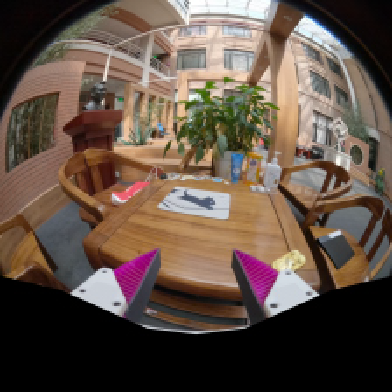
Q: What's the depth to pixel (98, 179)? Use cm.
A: Roughly 104.4 cm from the viewpoint.
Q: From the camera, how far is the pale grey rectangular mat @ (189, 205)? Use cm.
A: Roughly 58.0 cm.
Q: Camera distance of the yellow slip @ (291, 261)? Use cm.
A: 30.3 cm from the camera.
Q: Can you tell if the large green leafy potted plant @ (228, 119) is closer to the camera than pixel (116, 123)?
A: yep
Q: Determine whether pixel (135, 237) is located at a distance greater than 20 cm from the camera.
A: yep
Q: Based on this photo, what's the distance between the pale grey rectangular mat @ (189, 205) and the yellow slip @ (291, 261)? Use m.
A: ~0.404 m
